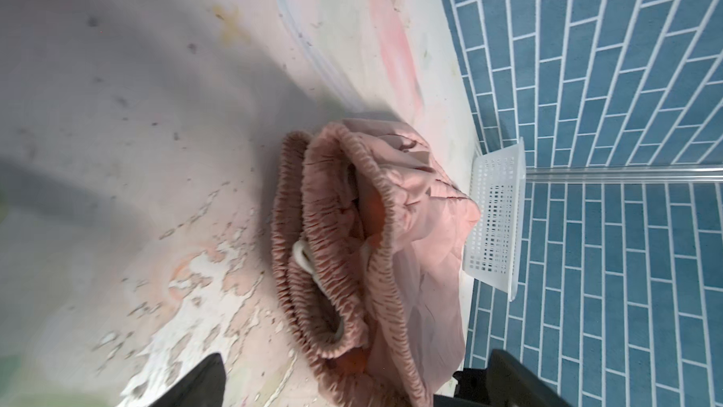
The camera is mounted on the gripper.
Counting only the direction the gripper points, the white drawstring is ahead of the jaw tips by 65 mm.
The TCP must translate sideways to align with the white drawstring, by 28 mm left.
